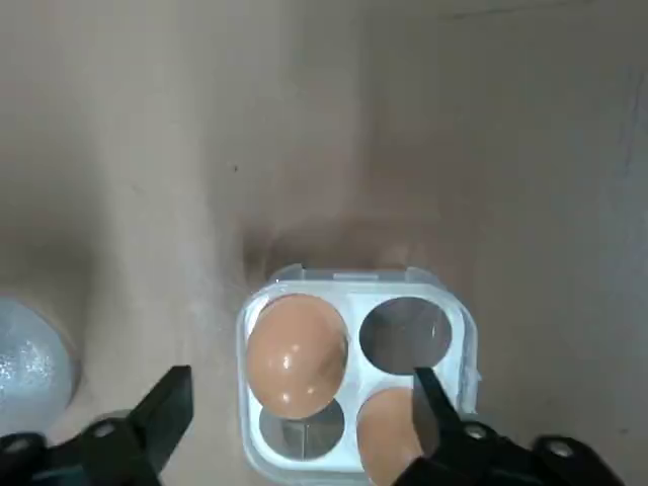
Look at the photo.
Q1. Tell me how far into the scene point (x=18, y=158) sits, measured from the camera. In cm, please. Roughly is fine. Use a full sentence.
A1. By my estimate, point (x=18, y=158) is 19 centimetres from the camera.

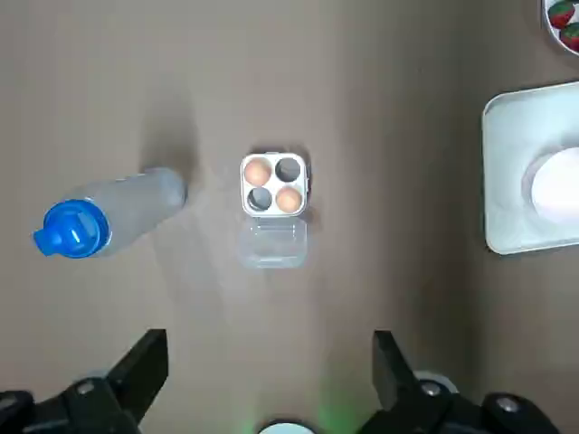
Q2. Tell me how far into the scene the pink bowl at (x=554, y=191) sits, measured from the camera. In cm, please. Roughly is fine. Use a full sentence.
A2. By my estimate, the pink bowl at (x=554, y=191) is 56 centimetres from the camera.

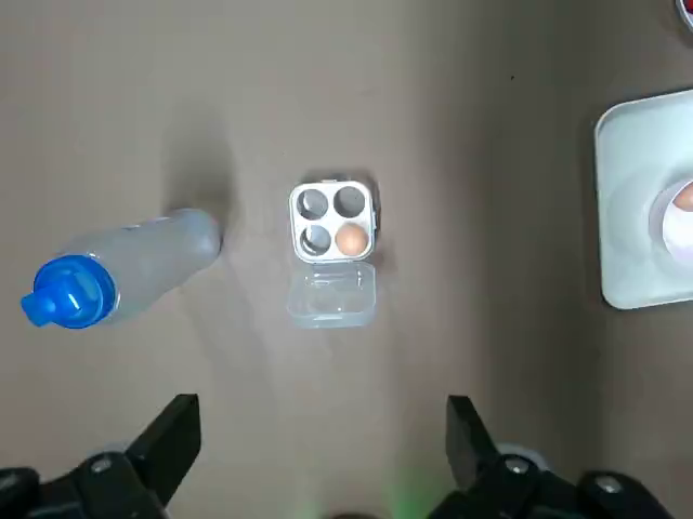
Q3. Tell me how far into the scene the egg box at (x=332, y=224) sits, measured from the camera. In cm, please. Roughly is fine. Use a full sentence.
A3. By my estimate, the egg box at (x=332, y=224) is 54 centimetres from the camera.

